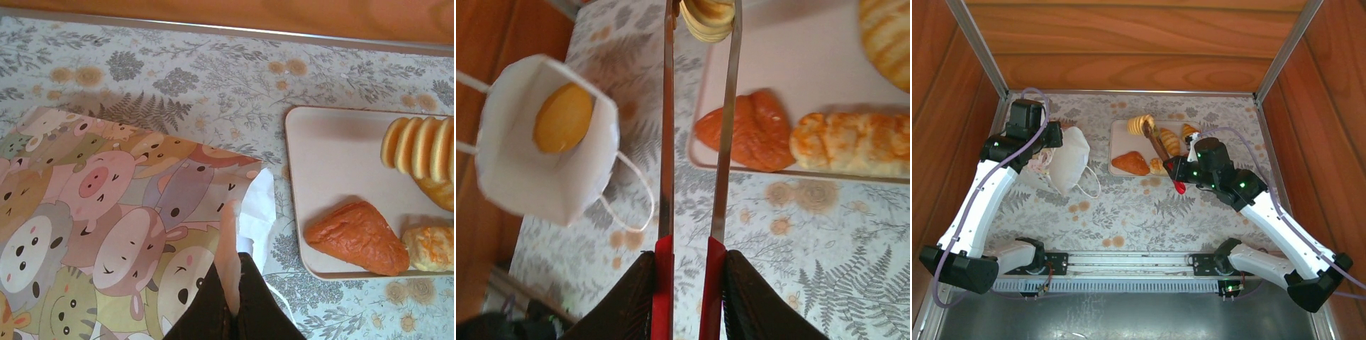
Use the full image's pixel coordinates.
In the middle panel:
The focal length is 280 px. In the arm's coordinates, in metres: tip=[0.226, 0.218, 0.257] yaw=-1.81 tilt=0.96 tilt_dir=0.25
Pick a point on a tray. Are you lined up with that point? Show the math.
Tray: at (796, 63)
Spot straight below the gripper: (689, 264)
Offset right in the picture ~ 0.014 m
Offset up in the picture ~ 0.245 m
Picture right, in the arm's axes = (cos(yaw), sin(yaw)) = (cos(-1.81), sin(-1.81)) = (-0.237, -0.972)
Picture up, in the arm's axes = (-sin(yaw), cos(yaw)) = (0.972, -0.237)
Move = offset right * picture right + offset up * picture up = 0.014 * (-0.237, -0.972) + 0.245 * (0.972, -0.237) = (0.235, -0.072) m
Goal = tip + move = (0.226, 0.218) + (0.235, -0.072) = (0.461, 0.146) m
Length of the move = sqrt(0.235**2 + (-0.072)**2) = 0.246 m
Lined up (within 0.02 m)? 0.246 >= 0.02, so no
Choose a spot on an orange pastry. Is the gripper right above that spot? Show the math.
Orange pastry: at (747, 131)
Spot straight below the gripper: (689, 264)
Offset right in the picture ~ -0.046 m (measured in the arm's xy plane; from this camera angle, the point appears right of the landing spot)
Offset up in the picture ~ 0.150 m
Picture right, in the arm's axes = (cos(yaw), sin(yaw)) = (cos(-1.81), sin(-1.81)) = (-0.237, -0.972)
Picture up, in the arm's axes = (-sin(yaw), cos(yaw)) = (0.972, -0.237)
Move = offset right * picture right + offset up * picture up = -0.046 * (-0.237, -0.972) + 0.150 * (0.972, -0.237) = (0.157, 0.009) m
Goal = tip + move = (0.226, 0.218) + (0.157, 0.009) = (0.383, 0.227) m
Length of the move = sqrt(0.157**2 + 0.009**2) = 0.157 m
Lined up (within 0.02 m)? 0.157 >= 0.02, so no
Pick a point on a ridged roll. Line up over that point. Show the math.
Ridged roll: at (706, 17)
Spot straight below the gripper: (689, 264)
Offset right in the picture ~ 0.000 m
Offset up in the picture ~ 0.136 m
Picture right, in the arm's axes = (cos(yaw), sin(yaw)) = (cos(-1.81), sin(-1.81)) = (-0.237, -0.972)
Picture up, in the arm's axes = (-sin(yaw), cos(yaw)) = (0.972, -0.237)
Move = offset right * picture right + offset up * picture up = 0.000 * (-0.237, -0.972) + 0.136 * (0.972, -0.237) = (0.132, -0.032) m
Goal = tip + move = (0.226, 0.218) + (0.132, -0.032) = (0.358, 0.186) m
Length of the move = sqrt(0.132**2 + (-0.032)**2) = 0.136 m
Lined up before moving (within 0.02 m)? 0.136 >= 0.02, so no
